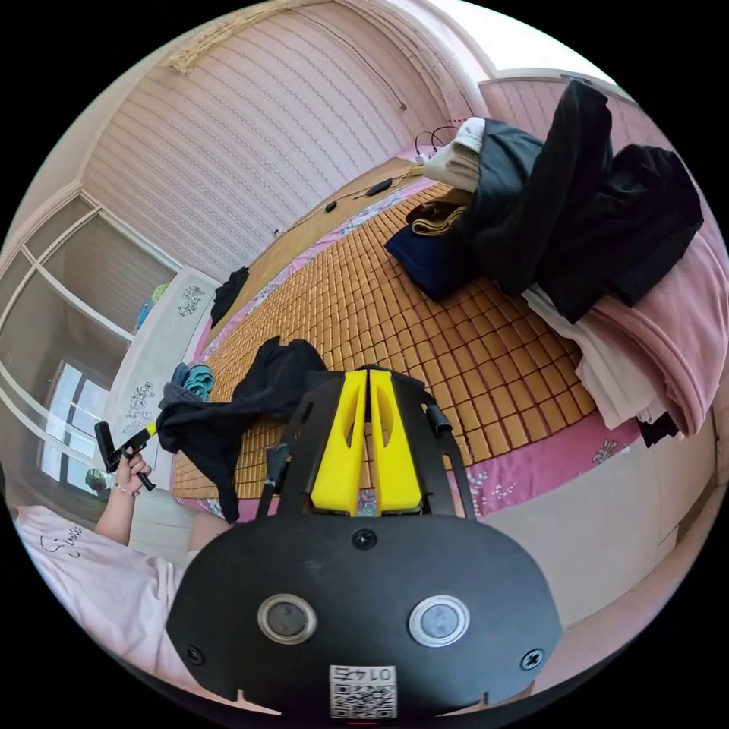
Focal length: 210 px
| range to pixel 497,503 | 20.7cm |
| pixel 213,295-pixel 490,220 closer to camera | pixel 490,220 |
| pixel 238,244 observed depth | 152.9cm |
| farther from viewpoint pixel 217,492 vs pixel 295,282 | pixel 295,282 |
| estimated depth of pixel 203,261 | 155.7cm |
